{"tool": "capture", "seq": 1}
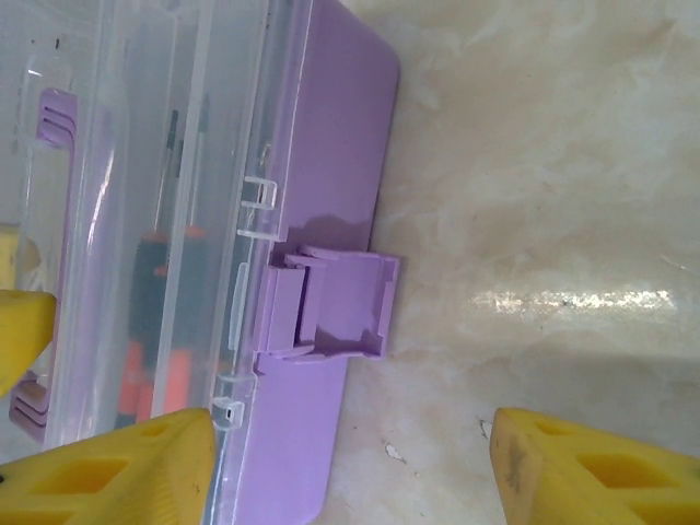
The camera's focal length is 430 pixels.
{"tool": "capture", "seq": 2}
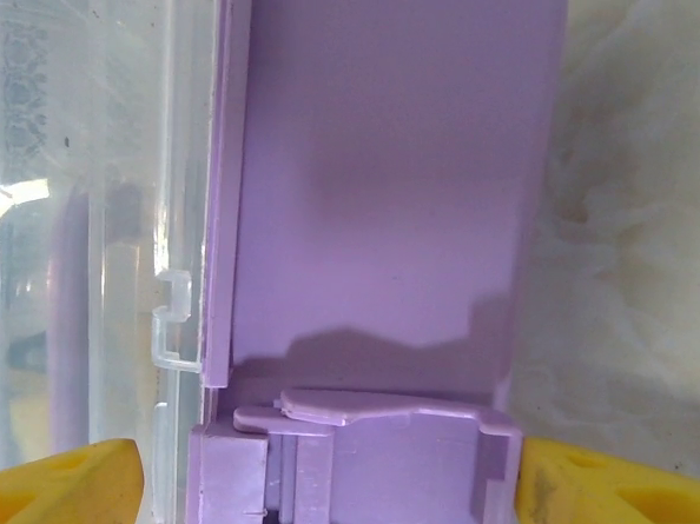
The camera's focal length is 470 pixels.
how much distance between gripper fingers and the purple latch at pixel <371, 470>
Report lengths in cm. 1.3 centimetres
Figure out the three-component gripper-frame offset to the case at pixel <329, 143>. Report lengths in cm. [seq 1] left by 0.8 centimetres, up by 4.2 centimetres, forward by 10.9 centimetres
